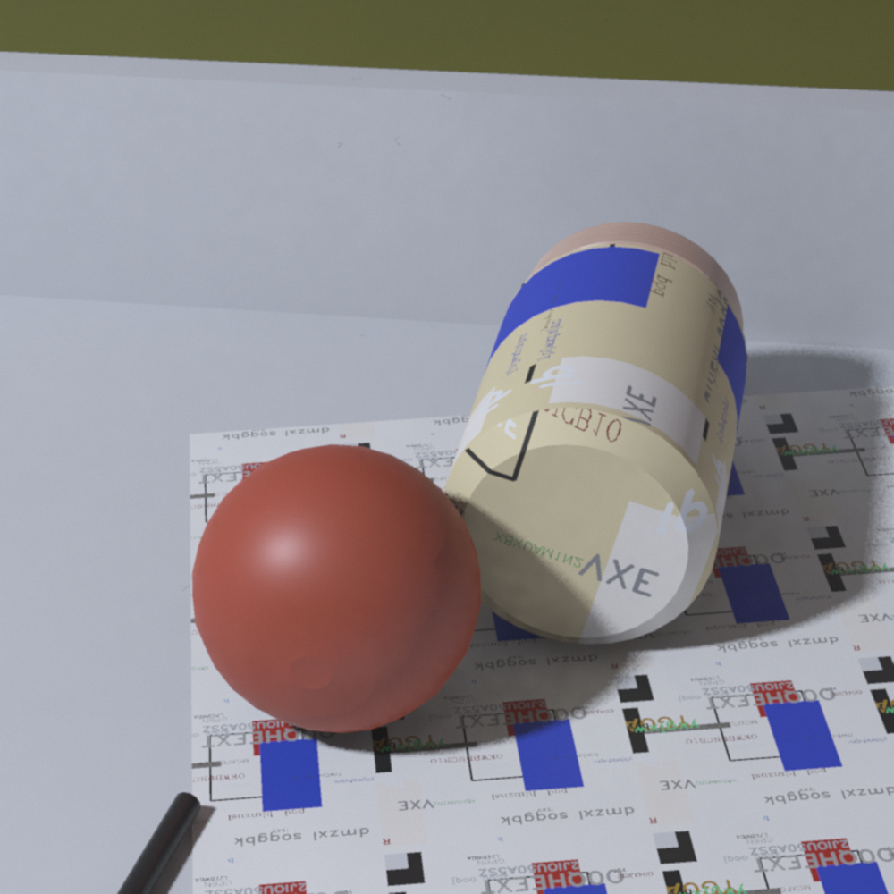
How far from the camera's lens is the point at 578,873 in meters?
0.537

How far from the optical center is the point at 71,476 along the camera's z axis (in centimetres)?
68.0

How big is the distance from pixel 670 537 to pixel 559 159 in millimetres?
169

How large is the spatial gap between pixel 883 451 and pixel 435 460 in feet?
0.385

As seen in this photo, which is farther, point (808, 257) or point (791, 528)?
point (808, 257)

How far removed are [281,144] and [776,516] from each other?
0.597ft

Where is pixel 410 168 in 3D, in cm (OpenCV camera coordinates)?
(-1.0, -7.8, 72.6)

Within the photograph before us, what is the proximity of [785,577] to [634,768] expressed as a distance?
0.085m

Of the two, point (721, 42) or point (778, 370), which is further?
point (721, 42)

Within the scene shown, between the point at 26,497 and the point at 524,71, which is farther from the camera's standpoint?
the point at 524,71

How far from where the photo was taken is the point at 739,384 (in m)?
0.637

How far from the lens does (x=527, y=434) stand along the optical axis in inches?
22.73

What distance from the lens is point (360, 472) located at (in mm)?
556

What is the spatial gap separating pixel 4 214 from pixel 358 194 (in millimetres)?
107

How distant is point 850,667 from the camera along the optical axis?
597 mm

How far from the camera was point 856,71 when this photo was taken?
0.909 metres

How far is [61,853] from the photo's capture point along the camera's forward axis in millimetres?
547

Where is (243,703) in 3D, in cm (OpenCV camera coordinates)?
(-4.6, 5.8, 59.1)

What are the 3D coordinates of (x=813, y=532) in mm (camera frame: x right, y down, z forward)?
(91, 21, 646)

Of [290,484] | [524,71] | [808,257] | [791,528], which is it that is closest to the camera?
[290,484]

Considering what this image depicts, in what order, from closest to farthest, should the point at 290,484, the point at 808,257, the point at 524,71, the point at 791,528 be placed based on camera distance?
the point at 290,484
the point at 791,528
the point at 808,257
the point at 524,71

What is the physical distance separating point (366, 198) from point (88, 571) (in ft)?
0.499

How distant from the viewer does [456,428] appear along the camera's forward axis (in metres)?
0.696
